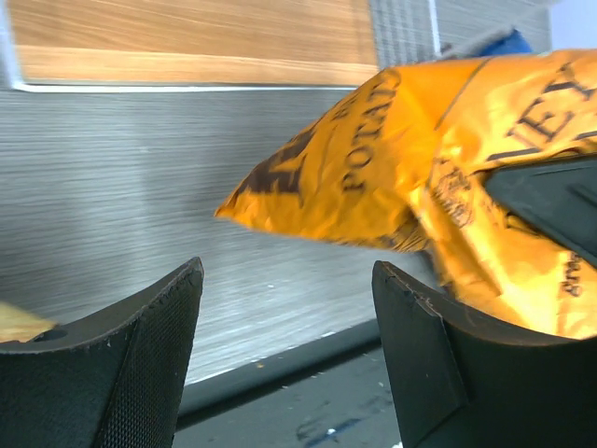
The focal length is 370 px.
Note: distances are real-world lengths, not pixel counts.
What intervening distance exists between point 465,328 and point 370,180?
0.295 feet

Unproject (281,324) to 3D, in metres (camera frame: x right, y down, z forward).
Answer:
(-0.015, 0.083, 0.310)

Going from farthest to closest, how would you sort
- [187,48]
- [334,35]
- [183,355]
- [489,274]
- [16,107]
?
1. [334,35]
2. [187,48]
3. [16,107]
4. [489,274]
5. [183,355]

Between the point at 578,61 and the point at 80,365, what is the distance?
20.8 centimetres

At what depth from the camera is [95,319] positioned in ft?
0.285

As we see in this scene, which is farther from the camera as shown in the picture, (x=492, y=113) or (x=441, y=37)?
(x=441, y=37)

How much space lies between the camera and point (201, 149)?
27.7 cm

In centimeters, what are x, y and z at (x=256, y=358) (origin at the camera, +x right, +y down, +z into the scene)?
(-3.5, 10.8, 29.7)

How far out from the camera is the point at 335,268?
1.119 feet

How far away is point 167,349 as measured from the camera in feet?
0.346

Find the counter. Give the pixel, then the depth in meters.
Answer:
(140,206), 0.253 meters

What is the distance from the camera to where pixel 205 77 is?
26.7 centimetres

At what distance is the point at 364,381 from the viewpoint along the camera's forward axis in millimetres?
355

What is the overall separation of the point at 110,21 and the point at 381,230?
8.63 inches

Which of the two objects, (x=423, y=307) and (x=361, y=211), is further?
(x=361, y=211)

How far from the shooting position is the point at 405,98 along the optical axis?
16.5 cm

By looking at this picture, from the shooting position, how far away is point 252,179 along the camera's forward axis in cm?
21.3

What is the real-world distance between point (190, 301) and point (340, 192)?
8.1 cm
